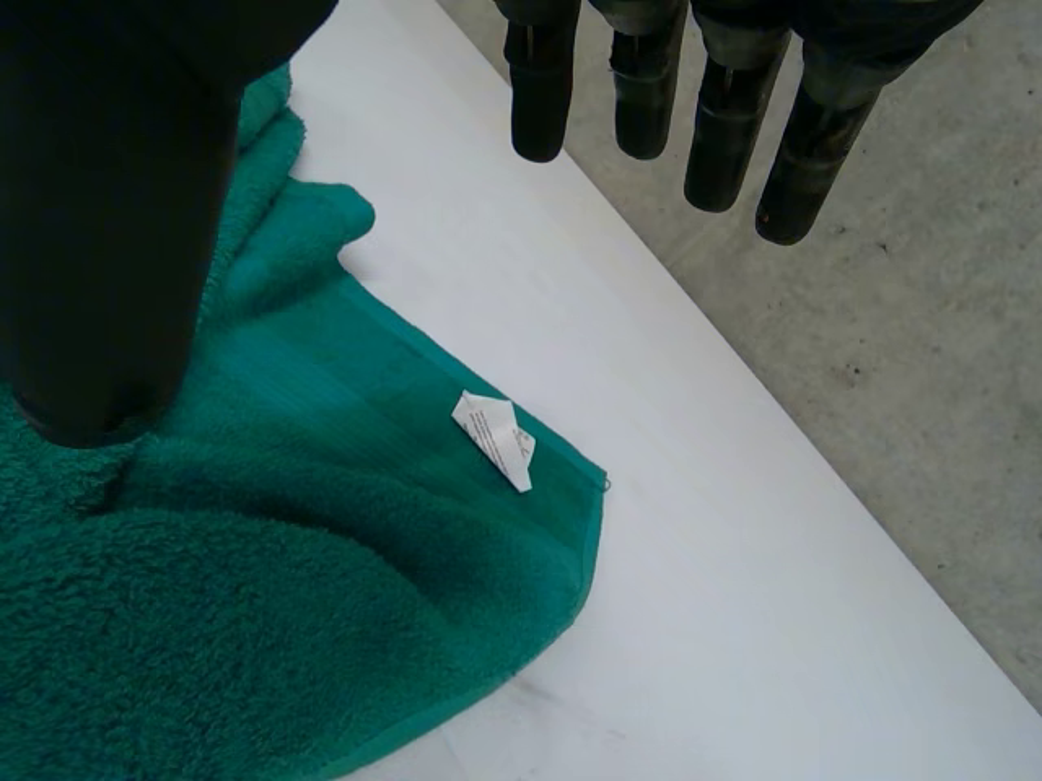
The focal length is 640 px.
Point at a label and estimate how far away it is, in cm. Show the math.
Location: (497, 436)
Edges: (464, 391), (530, 464)
Apparent size = √((530 - 464)² + (464 - 391)²) = 98 px
Actual size ≈ 4.8 cm
Depth = focal length × actual size / apparent size = 640 × 4.8 / 98 = 31.3 cm
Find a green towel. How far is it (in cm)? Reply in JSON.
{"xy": [246, 619], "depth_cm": 15.7}
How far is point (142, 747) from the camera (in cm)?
13.0
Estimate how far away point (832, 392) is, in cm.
63.0
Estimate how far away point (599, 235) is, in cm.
63.9
